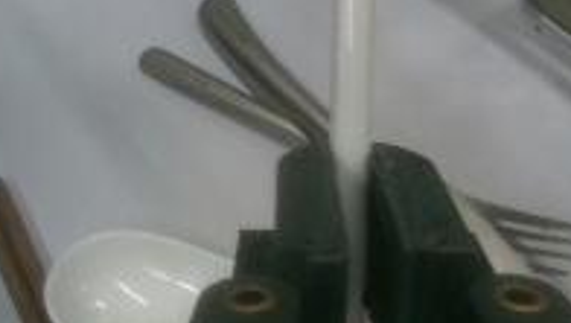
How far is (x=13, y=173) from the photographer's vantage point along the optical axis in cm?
25.9

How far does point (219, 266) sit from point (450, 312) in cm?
15.2

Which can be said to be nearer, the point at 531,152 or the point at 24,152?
the point at 531,152

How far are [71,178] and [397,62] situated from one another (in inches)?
5.53

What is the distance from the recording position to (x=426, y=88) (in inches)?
9.97

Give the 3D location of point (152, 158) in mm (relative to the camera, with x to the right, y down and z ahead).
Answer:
(-53, -1, 254)

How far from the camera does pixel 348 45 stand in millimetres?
85

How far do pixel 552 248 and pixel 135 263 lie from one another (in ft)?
0.465

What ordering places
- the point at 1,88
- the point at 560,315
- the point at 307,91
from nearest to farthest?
the point at 560,315
the point at 307,91
the point at 1,88

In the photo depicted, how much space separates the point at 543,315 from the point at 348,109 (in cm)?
3.7

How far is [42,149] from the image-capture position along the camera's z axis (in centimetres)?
26.3

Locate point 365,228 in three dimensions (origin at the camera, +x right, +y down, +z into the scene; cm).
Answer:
(1.1, 0.9, 8.6)

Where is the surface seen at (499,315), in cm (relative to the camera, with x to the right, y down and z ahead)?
(2.1, 1.5, 6.2)

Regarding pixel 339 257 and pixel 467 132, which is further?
pixel 467 132

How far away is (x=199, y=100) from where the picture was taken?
265 mm

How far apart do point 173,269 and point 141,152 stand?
0.196 ft

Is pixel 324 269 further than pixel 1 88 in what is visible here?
No

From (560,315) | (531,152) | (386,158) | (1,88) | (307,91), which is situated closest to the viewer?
(560,315)

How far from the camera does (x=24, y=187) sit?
10.02 inches

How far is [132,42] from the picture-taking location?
285 millimetres

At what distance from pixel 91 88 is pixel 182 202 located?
7.2 cm

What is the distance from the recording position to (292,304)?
0.209ft

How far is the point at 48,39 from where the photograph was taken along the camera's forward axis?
0.293m
